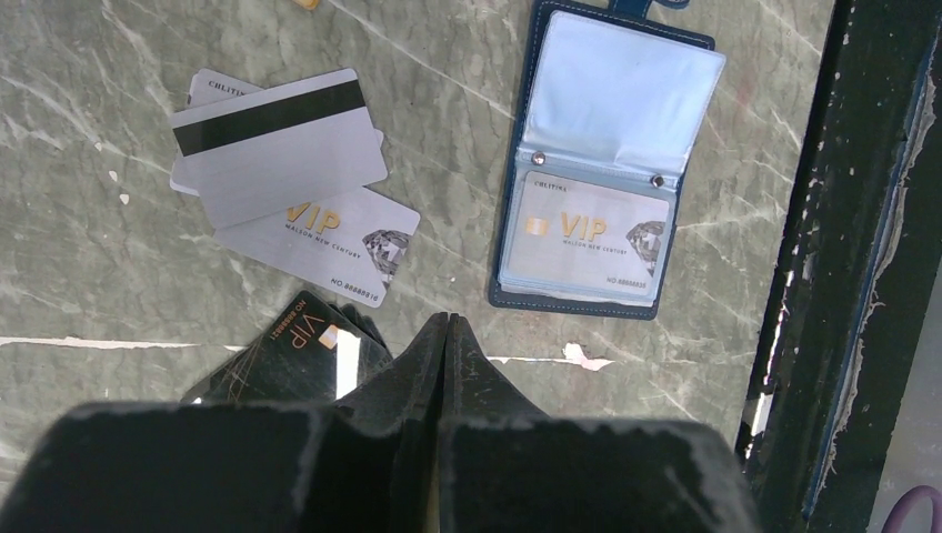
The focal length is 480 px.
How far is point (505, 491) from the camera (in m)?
0.03
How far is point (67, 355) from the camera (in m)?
0.22
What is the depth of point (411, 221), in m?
0.24
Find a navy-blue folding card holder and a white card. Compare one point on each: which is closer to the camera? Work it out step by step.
Navy-blue folding card holder: pixel (603, 143), depth ≈ 25.2 cm
White card: pixel (279, 147), depth ≈ 22.4 cm
Compare the depths: 22.4 < 25.2
Closer: white card
